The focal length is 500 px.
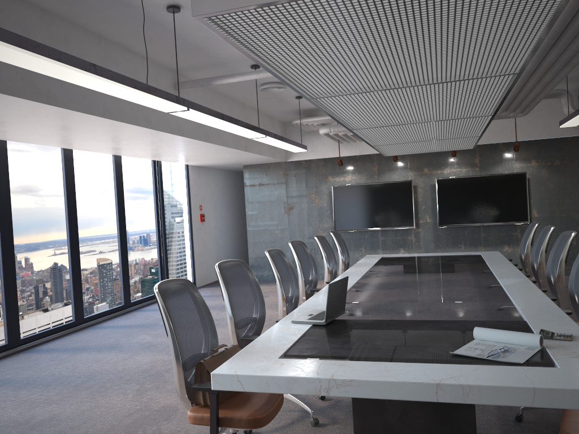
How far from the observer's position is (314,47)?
2.40m

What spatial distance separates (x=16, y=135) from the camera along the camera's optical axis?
5.61 metres

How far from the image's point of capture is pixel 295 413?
3.79 meters

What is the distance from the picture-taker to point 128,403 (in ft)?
13.8

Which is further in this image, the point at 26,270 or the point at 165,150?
the point at 165,150

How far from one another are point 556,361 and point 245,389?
58.8 inches

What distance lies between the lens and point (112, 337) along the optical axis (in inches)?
258

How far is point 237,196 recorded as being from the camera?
12.8 meters

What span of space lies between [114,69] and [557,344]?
4.58 metres

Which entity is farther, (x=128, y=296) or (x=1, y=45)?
(x=128, y=296)

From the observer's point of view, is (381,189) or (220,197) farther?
(220,197)

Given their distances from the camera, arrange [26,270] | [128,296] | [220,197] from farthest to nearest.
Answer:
[220,197]
[128,296]
[26,270]

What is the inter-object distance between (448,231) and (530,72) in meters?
4.96

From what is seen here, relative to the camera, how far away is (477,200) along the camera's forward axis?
9476 millimetres

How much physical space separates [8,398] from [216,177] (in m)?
7.62

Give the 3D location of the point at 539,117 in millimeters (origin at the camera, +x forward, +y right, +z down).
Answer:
(9231, 4606, -1827)

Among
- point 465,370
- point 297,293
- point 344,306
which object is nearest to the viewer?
point 465,370

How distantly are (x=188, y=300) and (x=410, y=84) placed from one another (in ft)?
6.42

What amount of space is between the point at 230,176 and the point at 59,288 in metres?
6.14

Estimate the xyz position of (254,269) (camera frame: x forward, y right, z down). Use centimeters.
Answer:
(1098, -77, 114)

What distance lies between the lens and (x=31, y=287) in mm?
6411

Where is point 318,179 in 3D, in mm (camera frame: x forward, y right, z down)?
(10485, 597, -774)

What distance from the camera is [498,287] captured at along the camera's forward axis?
4.38 meters
